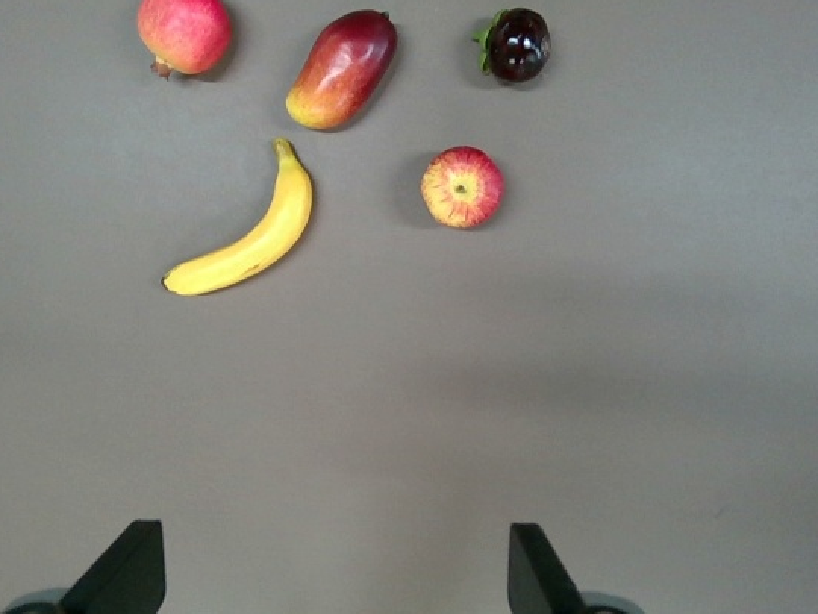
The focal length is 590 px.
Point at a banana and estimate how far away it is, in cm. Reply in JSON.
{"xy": [224, 267], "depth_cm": 58.0}
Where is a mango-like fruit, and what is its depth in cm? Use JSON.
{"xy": [349, 58], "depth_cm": 51.5}
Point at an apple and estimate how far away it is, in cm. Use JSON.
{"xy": [464, 184], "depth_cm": 52.6}
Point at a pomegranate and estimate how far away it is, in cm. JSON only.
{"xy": [181, 20], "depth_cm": 50.9}
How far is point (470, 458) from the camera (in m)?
0.645
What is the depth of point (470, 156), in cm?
52.7
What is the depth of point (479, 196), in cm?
52.7
